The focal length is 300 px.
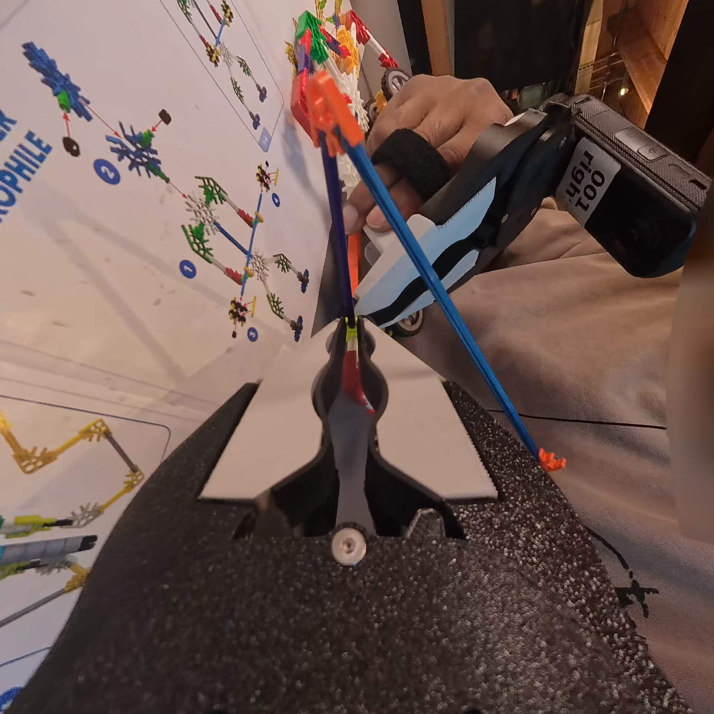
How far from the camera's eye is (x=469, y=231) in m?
0.16

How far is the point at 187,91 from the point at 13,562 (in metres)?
0.16

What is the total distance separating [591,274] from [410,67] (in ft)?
1.50

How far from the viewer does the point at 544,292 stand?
30.0 cm

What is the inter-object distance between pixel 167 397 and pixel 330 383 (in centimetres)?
5.6

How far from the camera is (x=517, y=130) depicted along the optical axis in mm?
137

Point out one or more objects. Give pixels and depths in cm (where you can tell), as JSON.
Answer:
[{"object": "orange connector", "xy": [332, 112], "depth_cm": 7.2}, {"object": "lighter blue rod", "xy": [436, 278], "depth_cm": 10.2}, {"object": "dark blue rod", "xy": [336, 216], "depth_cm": 10.0}, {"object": "yellow clip", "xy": [350, 331]}]

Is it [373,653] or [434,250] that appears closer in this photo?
[373,653]

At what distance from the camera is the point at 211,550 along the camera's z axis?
0.180 feet

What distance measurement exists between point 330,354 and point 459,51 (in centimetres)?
129.3

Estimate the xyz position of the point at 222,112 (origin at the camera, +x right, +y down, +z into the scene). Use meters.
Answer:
(-0.059, -0.107, 0.131)

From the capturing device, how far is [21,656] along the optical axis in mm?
68

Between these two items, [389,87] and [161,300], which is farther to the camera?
[389,87]

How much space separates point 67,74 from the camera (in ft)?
0.27

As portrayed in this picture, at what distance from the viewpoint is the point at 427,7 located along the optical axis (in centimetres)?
43.1

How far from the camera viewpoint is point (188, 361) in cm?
11.1

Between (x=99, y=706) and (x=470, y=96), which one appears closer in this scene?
(x=99, y=706)

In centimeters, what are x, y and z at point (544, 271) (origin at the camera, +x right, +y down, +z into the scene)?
(19.6, -8.9, 31.3)
